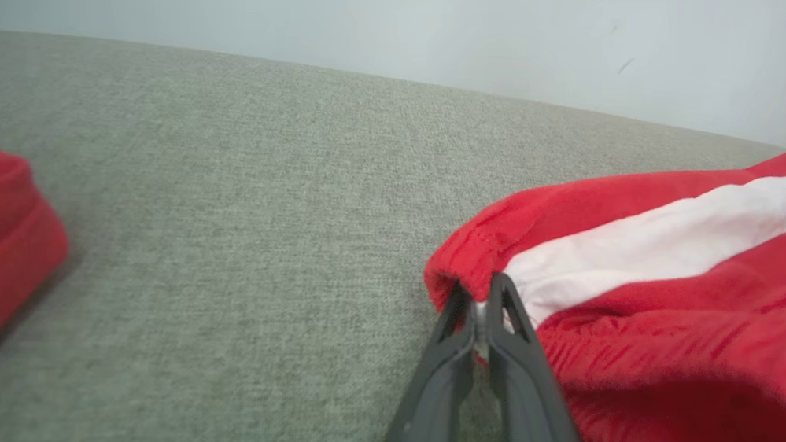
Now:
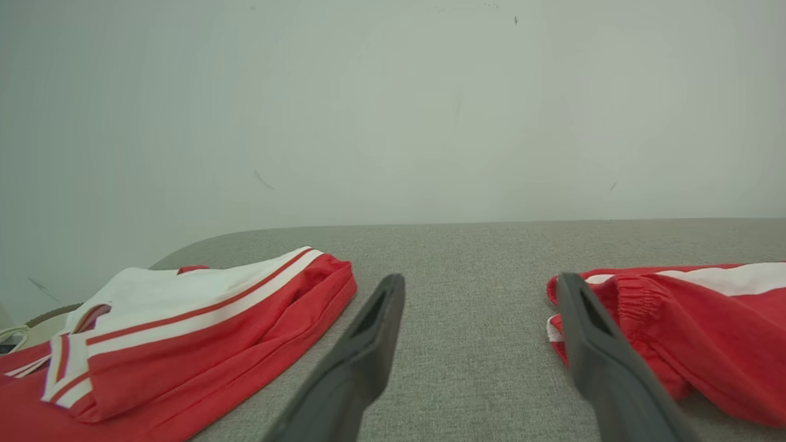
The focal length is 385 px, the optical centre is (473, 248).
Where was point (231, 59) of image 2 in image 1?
out of view
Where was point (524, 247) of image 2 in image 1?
[528, 155]
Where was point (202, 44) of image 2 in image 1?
out of view
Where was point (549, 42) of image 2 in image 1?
out of view
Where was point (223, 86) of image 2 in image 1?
out of view
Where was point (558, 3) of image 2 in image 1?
out of view
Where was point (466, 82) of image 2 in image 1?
out of view
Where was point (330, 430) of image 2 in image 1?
on the gripper
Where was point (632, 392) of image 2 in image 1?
on the gripper
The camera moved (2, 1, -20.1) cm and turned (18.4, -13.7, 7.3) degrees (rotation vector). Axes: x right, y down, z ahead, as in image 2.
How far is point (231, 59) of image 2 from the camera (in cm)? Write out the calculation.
Match in image 1: out of view, so can't triangulate
Estimated depth ≈ 51.0 cm
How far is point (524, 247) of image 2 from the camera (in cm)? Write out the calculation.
Match in image 1: (528, 155)
Lens distortion: small
With the camera's turn undone = (528, 155) rotated by (-18.4, 13.7, -7.3) degrees = (620, 266)
Disparity in x = 620 − 524 = 96 px
Pixels from centre = 620 − 473 = 147 px
Depth = (focal length × move right − pixels from centre × move ahead) ÷ disparity = (385 × 2 − 147 × (-20.1)) ÷ 96 = (770 − (-2954.7)) ÷ 96 = 3724.7 ÷ 96 = 38.8 cm
